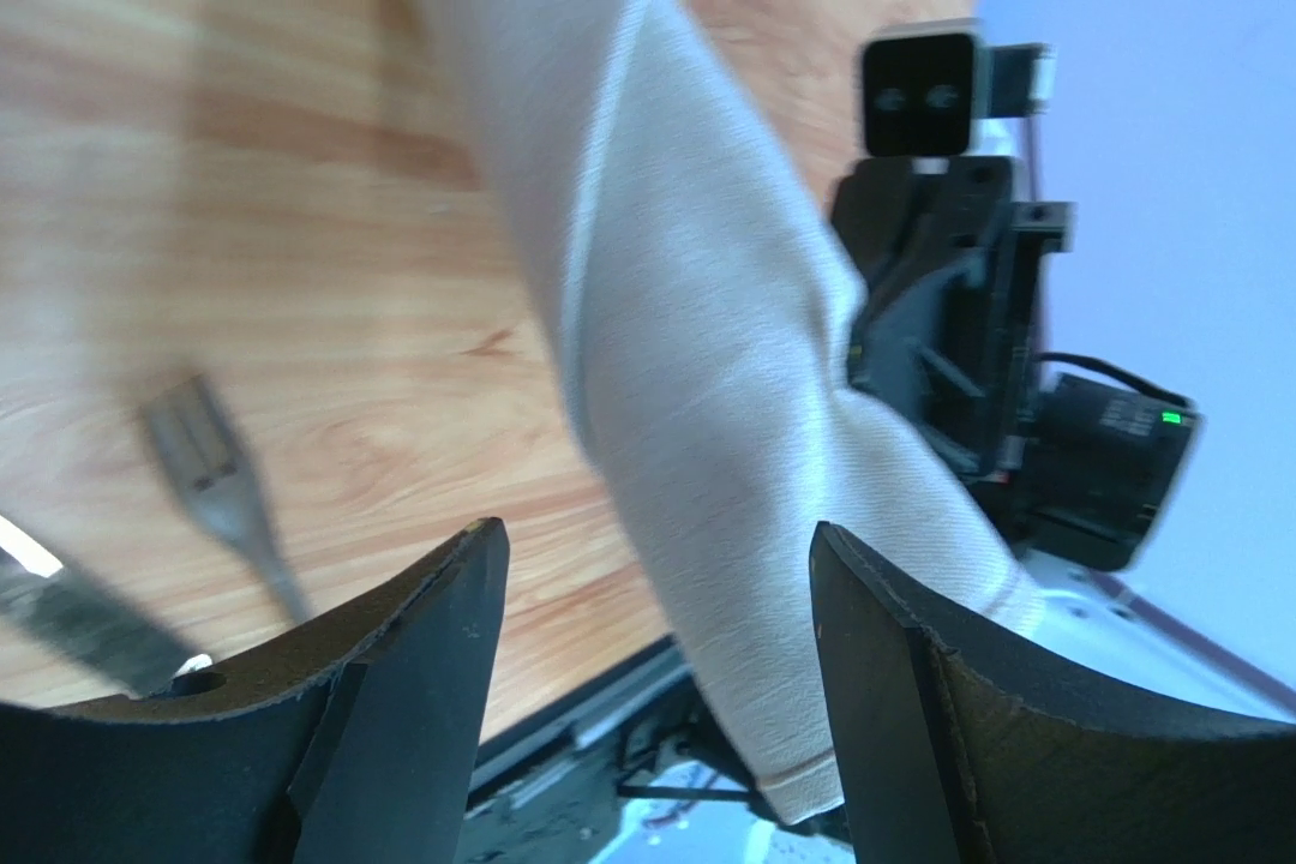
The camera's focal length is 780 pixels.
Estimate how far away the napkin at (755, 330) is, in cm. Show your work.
Real size ≈ 7.6 cm
Edge pixels: (575, 434), (855, 273)
Size in the image = √((855 − 575)² + (434 − 273)²) = 323 px
Distance = focal length × real size / size in the image = 780 × 7.6 / 323 = 18.4 cm
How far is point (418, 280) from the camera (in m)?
0.268
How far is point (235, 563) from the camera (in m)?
0.243
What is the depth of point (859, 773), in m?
0.112
